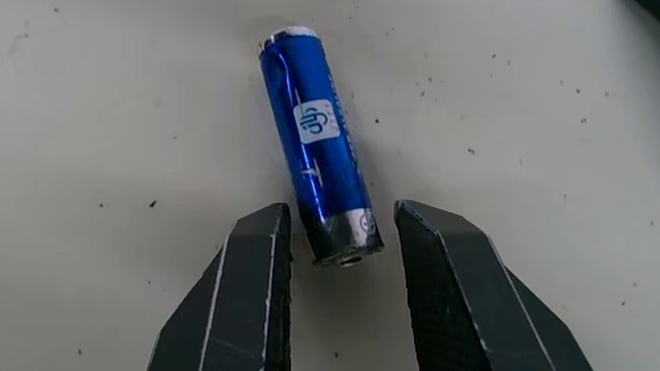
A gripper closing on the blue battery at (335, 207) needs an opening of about 1.3 centimeters.
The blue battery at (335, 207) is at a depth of 9.5 centimeters.
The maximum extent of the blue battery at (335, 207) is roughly 4.7 centimeters.
